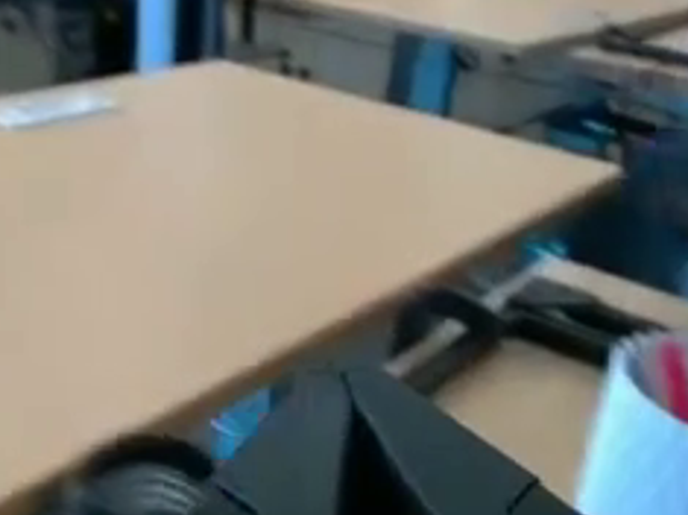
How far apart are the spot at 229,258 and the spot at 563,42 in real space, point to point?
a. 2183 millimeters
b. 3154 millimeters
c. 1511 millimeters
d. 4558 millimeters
c. 1511 millimeters
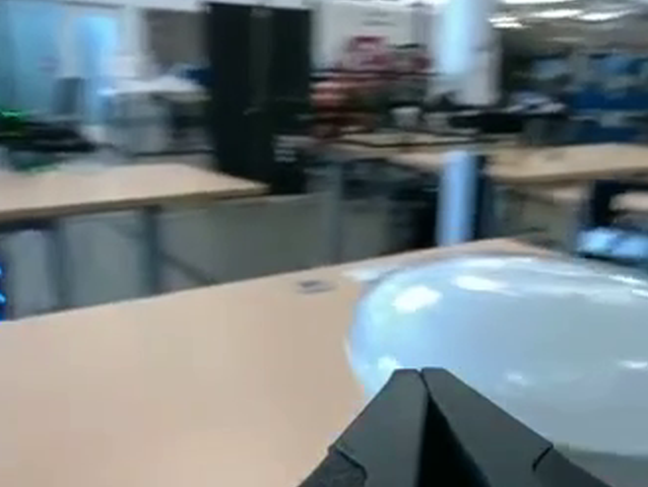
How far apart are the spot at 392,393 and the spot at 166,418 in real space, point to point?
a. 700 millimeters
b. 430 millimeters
a. 700 millimeters
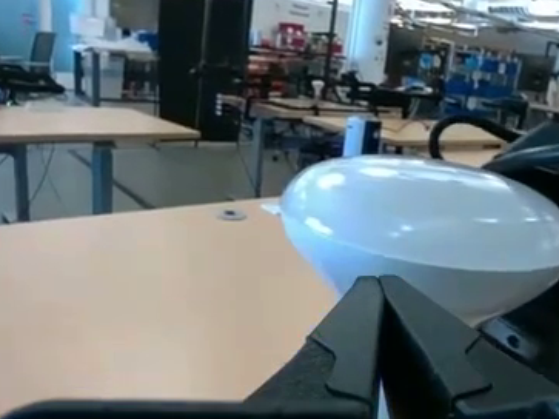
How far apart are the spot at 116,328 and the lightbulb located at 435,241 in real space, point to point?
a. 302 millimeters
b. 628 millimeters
b. 628 millimeters
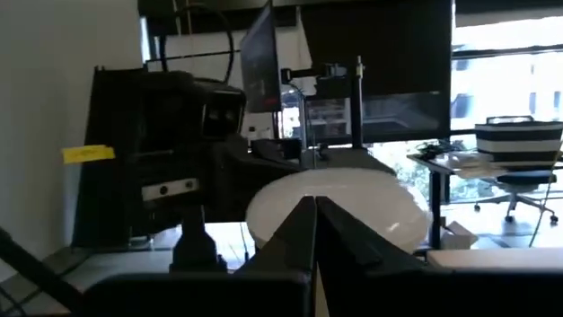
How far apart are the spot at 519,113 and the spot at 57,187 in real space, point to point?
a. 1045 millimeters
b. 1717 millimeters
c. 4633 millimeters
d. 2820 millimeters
c. 4633 millimeters
